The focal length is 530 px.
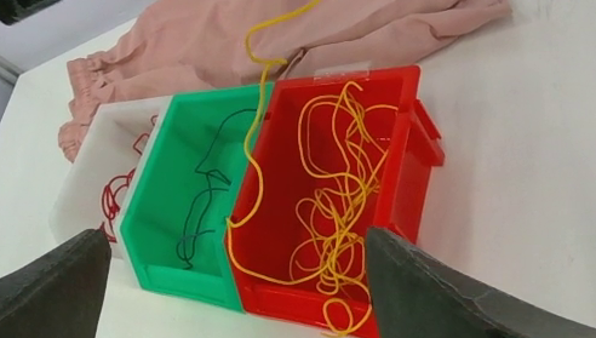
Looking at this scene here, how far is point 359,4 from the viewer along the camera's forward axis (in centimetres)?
51.3

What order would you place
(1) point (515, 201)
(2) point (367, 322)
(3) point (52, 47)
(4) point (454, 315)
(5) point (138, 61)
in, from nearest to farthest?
(4) point (454, 315) < (2) point (367, 322) < (1) point (515, 201) < (5) point (138, 61) < (3) point (52, 47)

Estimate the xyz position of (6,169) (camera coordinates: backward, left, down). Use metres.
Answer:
(-0.784, 0.464, 0.000)

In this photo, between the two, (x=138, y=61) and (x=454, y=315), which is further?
(x=138, y=61)

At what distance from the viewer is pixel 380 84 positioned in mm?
377

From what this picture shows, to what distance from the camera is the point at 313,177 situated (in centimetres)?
45.3

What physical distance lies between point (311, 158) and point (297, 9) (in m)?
0.199

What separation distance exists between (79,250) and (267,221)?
290mm

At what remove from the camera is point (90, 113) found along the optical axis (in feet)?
2.021

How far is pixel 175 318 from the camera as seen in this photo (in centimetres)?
46.8

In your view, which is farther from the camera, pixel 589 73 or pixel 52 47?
pixel 52 47

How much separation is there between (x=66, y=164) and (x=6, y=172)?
0.525ft

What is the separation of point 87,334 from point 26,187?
0.694 meters

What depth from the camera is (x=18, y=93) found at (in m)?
0.893

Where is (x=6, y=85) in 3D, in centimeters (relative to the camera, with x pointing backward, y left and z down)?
(-94.7, 55.9, -16.1)

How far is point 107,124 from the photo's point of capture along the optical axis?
22.07 inches

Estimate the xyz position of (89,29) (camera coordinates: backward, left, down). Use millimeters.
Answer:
(-833, 346, -230)

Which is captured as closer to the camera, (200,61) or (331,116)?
(331,116)

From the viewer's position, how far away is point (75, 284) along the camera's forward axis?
0.114 m

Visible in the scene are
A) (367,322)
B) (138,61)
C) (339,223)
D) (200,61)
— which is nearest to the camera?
(367,322)

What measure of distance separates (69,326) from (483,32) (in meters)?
0.420

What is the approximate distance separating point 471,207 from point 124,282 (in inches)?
13.35

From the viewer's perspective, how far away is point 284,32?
55.2cm
